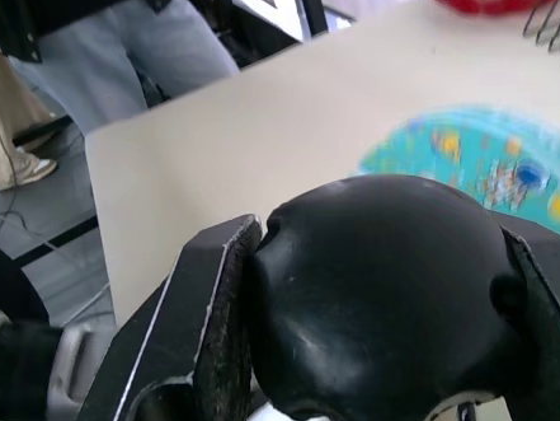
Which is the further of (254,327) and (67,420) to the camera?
(67,420)

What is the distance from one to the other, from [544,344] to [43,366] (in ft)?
1.027

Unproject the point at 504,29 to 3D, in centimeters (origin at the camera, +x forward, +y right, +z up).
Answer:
(65.2, 30.8, 24.7)

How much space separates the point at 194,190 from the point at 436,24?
17.36 inches

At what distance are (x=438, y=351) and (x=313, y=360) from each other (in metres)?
0.016

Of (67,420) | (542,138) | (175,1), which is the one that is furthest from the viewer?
(175,1)

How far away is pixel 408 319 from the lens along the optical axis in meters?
0.065

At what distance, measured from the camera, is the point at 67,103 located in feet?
3.615

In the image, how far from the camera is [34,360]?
1.024 feet

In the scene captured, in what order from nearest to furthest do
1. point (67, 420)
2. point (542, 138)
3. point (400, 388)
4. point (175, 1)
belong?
1. point (400, 388)
2. point (542, 138)
3. point (67, 420)
4. point (175, 1)

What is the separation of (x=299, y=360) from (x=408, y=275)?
1.9 cm

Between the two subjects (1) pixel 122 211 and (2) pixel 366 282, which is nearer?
(2) pixel 366 282

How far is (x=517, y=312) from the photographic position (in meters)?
0.072

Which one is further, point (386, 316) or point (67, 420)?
point (67, 420)

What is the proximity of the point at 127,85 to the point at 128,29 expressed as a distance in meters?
0.120

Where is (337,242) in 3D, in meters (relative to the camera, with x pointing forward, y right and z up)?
(0.074, 0.009, -0.005)

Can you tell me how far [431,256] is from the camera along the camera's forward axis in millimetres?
70

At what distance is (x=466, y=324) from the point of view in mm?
65

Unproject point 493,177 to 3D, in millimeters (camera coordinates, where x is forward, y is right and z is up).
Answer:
(241, 106, 16)

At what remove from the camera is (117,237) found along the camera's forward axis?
56.7cm

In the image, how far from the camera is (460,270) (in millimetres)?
69

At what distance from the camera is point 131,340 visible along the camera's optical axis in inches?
2.60

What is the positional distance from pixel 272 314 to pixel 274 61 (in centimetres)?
78.1
